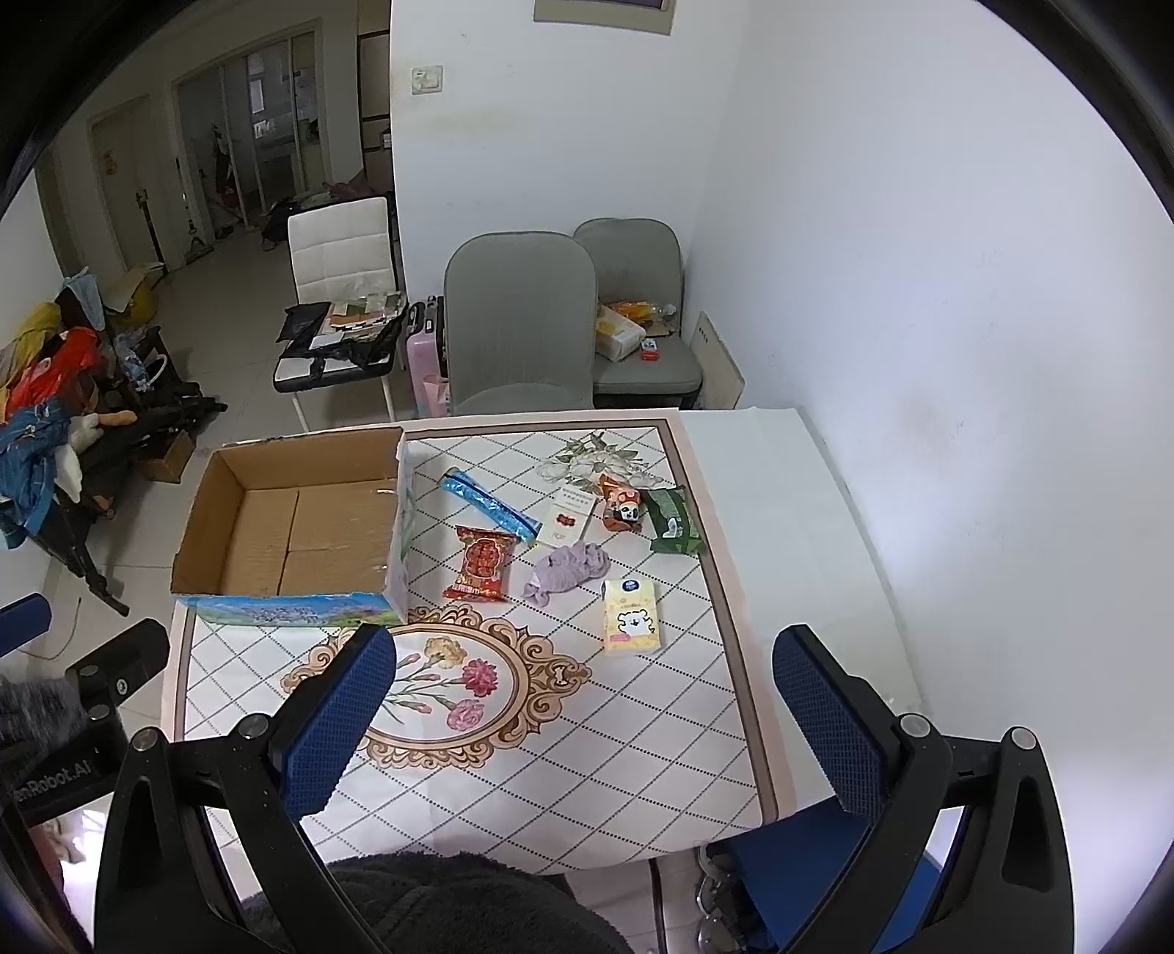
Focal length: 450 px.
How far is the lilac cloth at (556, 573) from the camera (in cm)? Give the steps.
Actual span ≈ 12.4 cm
Opposite edges: (523, 591), (603, 549)
Apparent span = √((603 − 523)² + (591 − 549)²) = 90 px
Distance = focal length × actual span ÷ apparent span = 450 × 12.4 ÷ 90 = 62.0 cm
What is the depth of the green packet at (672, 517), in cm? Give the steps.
Actual span ≈ 10.2 cm
Opposite edges: (667, 488), (679, 554)
Apparent span = √((679 − 667)² + (554 − 488)²) = 67 px
Distance = focal length × actual span ÷ apparent span = 450 × 10.2 ÷ 67 = 68.5 cm
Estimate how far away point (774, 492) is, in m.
0.716
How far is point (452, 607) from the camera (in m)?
0.555
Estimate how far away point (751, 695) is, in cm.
51.9
